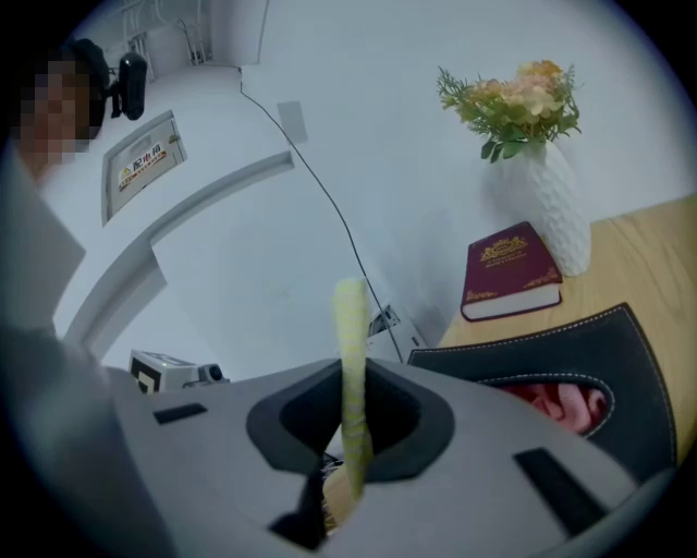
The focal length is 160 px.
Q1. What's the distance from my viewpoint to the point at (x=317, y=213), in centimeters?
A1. About 65.7 cm.

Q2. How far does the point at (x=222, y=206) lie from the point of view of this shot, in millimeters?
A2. The depth is 497 mm.

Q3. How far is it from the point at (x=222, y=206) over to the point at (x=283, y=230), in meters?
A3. It's about 0.262 m.

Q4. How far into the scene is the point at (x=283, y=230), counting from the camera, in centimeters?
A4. 59.0 cm or so.

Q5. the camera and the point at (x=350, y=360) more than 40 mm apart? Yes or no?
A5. Yes

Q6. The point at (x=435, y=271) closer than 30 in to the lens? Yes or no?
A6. Yes

